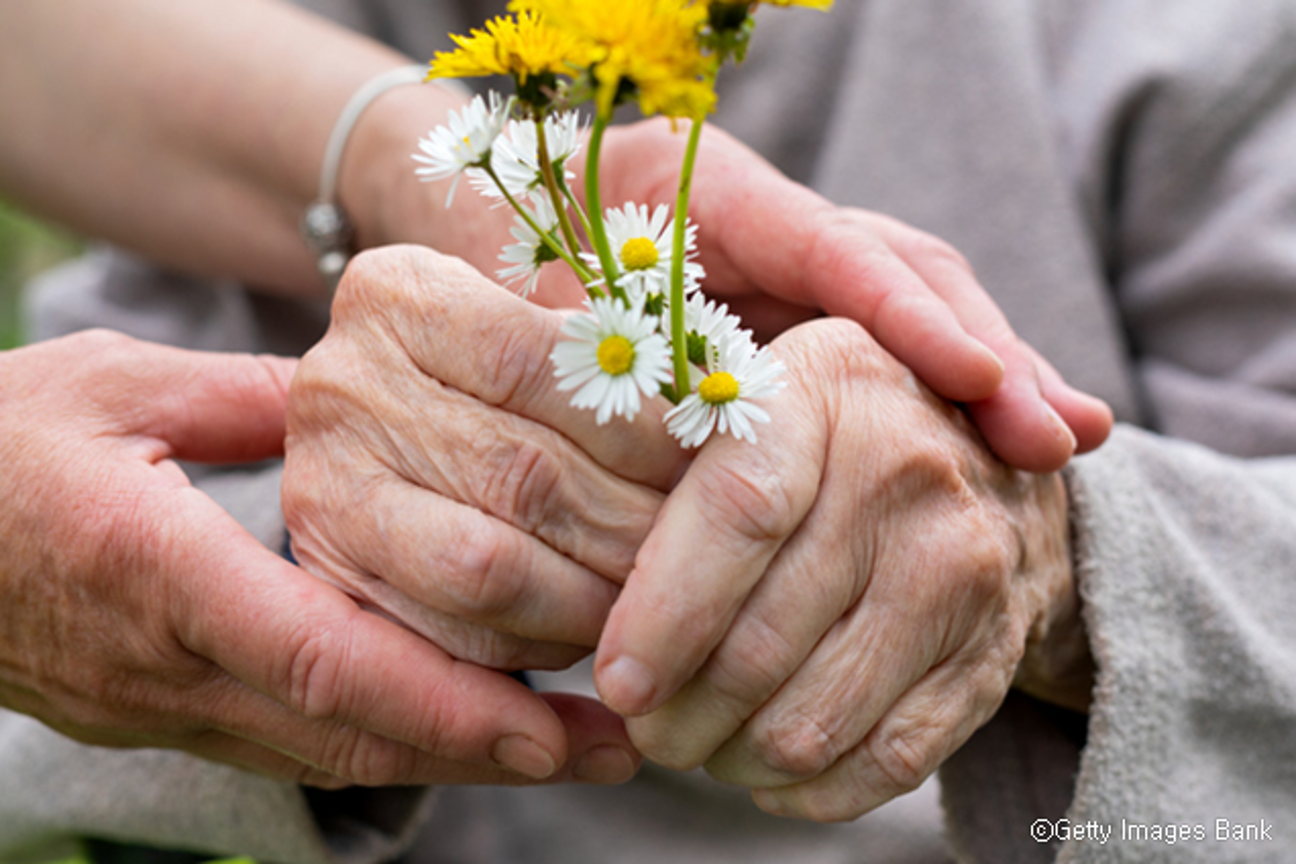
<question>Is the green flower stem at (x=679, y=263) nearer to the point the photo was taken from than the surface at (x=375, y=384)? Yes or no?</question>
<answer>Yes.</answer>
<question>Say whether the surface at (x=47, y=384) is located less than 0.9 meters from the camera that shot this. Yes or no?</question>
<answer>Yes.</answer>
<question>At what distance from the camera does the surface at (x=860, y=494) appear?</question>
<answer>Estimated at 33.9 centimeters.</answer>
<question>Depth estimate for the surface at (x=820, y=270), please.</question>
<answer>Approximately 38.3 centimeters.</answer>
